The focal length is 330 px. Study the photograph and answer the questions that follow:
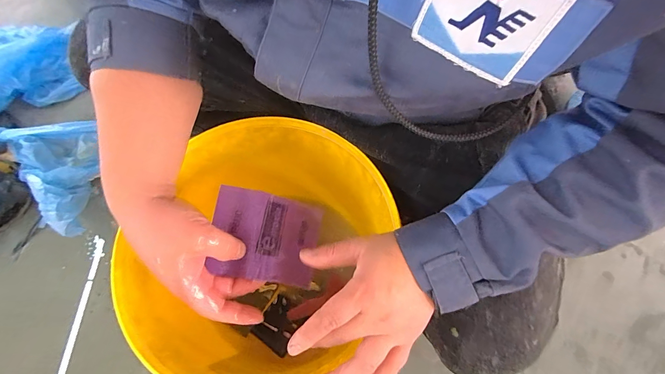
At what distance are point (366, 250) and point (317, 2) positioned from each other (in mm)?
193

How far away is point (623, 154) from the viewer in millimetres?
224

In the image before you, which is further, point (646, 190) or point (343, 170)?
point (343, 170)

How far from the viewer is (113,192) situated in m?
0.274

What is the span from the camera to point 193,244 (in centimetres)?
27.8

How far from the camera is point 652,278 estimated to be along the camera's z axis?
0.632 m

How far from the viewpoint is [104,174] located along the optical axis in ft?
0.920

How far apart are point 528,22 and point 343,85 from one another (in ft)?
0.363

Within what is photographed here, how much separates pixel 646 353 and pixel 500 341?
0.502m

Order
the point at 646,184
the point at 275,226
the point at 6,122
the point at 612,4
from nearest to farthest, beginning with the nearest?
the point at 612,4 → the point at 646,184 → the point at 275,226 → the point at 6,122

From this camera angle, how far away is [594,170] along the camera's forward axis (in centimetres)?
23.3

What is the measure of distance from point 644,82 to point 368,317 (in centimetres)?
23.7

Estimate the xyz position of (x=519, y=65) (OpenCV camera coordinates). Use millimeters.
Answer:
(100, -65, 174)

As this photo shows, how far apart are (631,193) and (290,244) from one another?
0.282m

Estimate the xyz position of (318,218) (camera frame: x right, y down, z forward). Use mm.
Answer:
(-16, 36, 373)

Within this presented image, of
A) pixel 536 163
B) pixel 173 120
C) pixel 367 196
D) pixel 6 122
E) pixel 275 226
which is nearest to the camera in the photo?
pixel 536 163

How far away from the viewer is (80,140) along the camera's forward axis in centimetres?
73.1

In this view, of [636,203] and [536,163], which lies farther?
[536,163]

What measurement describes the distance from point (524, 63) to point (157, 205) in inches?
10.93

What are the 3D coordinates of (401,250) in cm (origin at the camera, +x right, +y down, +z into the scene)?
(5.9, 5.5, 28.0)

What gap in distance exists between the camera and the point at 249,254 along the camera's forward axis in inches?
13.01

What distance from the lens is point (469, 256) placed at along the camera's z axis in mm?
262

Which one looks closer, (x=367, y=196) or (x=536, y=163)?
(x=536, y=163)
